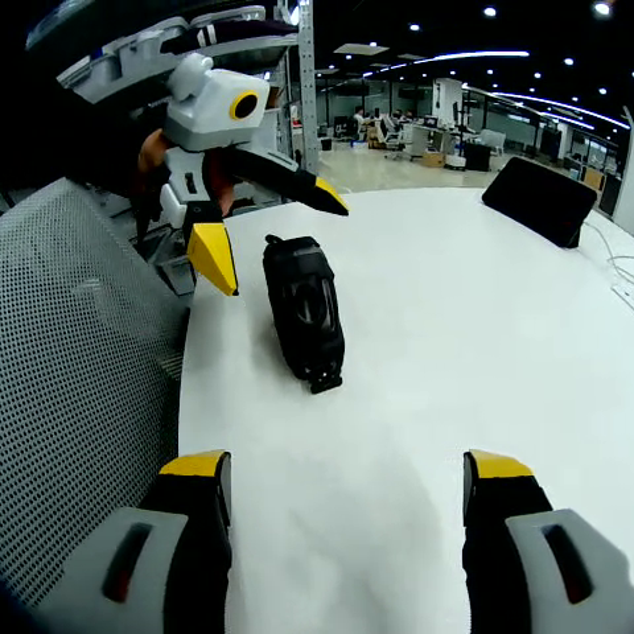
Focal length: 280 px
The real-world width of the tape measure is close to 4.6 centimetres.
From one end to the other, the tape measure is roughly 11.2 centimetres.
